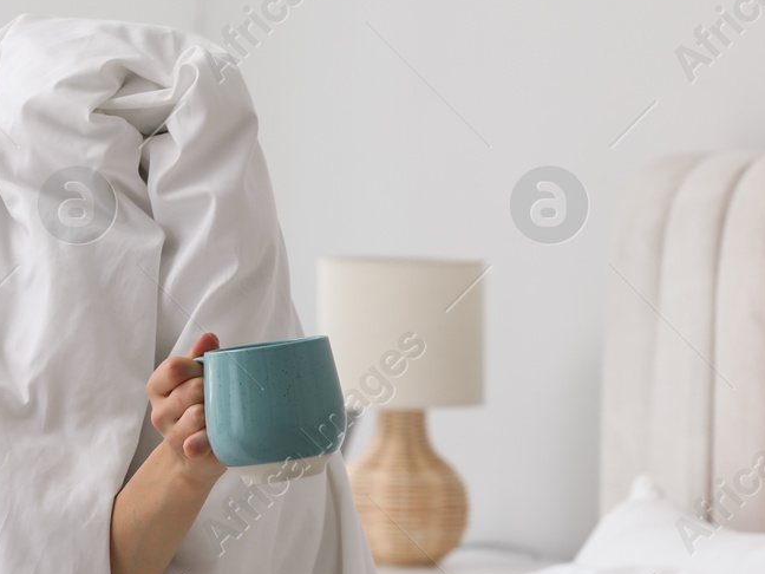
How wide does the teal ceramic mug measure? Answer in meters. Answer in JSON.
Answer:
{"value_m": 0.11}
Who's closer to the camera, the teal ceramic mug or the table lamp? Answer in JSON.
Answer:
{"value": "teal ceramic mug"}
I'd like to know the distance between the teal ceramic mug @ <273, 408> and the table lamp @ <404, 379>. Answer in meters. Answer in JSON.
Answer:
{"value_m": 1.46}
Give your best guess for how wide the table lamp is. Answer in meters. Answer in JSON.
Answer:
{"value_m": 0.18}
